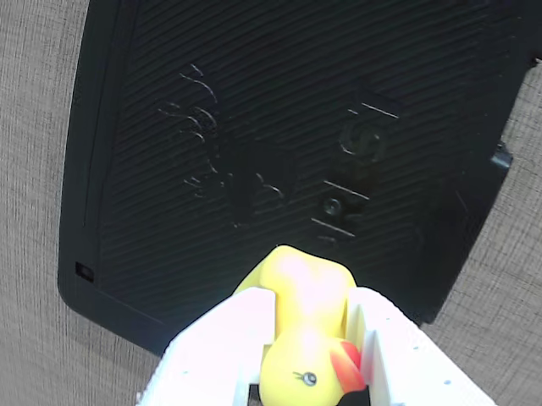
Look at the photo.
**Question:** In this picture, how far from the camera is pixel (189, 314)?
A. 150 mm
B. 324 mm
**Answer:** A

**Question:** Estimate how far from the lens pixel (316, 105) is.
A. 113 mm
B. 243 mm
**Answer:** A

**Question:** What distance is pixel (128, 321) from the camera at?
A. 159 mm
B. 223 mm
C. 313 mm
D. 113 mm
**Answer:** A

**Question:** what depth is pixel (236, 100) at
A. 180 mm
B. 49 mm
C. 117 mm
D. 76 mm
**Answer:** C

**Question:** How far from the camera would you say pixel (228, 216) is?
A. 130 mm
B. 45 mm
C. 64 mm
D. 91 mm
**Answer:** A

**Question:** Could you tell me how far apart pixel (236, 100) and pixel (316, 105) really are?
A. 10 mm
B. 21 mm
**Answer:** B

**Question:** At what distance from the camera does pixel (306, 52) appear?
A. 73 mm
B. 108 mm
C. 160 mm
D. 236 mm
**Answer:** B

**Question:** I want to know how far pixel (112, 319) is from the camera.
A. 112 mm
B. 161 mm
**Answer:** B

